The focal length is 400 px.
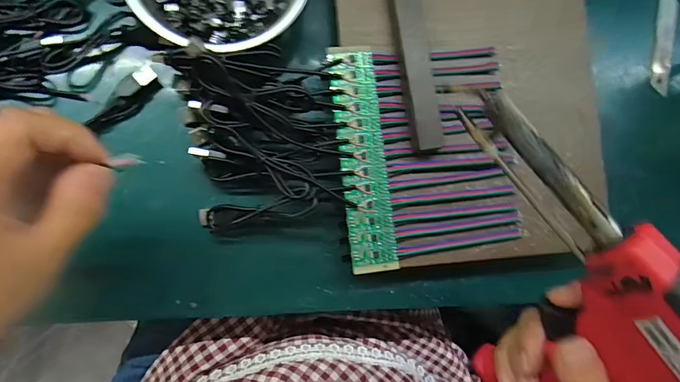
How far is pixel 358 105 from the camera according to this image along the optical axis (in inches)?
11.70

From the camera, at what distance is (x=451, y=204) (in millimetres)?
303

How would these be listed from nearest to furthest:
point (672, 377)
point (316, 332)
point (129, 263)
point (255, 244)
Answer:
point (672, 377) → point (129, 263) → point (255, 244) → point (316, 332)

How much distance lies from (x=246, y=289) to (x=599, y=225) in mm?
238

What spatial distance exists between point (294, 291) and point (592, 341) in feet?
0.645

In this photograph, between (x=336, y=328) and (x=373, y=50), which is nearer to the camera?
(x=373, y=50)

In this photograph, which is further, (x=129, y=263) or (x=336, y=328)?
(x=336, y=328)

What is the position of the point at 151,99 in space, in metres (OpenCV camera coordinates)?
(-0.147, -0.071, 0.315)

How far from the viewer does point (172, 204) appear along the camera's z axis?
305mm

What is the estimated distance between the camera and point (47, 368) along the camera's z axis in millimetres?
488

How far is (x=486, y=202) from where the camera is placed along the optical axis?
30.4cm

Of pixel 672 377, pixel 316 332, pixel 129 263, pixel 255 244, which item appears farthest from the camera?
pixel 316 332

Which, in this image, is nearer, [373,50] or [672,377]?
[672,377]

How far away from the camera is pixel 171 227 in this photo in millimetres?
303

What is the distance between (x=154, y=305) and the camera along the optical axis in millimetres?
289

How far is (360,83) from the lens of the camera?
0.299 m

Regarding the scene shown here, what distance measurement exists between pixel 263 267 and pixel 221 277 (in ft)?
0.107

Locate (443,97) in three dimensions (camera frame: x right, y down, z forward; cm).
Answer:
(7.6, -6.9, 29.5)

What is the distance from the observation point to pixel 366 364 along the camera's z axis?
34.9 centimetres

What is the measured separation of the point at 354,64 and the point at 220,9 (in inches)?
4.51

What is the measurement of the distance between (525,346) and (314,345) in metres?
0.181

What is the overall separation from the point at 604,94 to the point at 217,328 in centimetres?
42.6

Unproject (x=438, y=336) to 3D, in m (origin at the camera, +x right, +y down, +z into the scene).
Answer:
(0.106, 0.157, 0.436)
